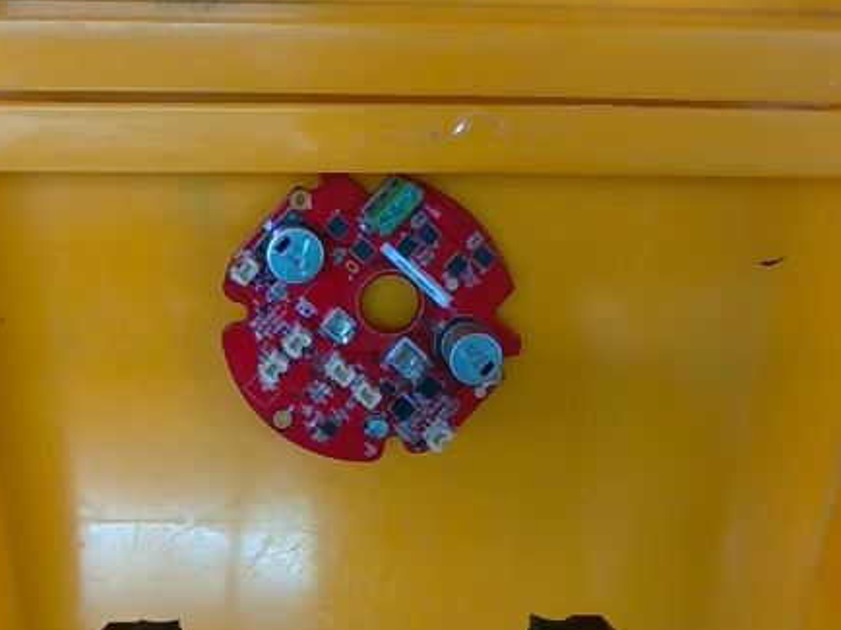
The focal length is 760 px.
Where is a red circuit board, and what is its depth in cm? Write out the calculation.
Location: (283, 361)
Edges: (269, 425), (464, 212)
Size in pixels = √((464 − 269)² + (425 − 212)²) = 289 px
True size ≈ 9.0 cm
Depth = focal length × true size / size in pixels = 760 × 9.0 / 289 = 23.7 cm
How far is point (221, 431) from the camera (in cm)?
25.9
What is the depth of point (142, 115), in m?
0.163
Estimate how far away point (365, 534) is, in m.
0.274
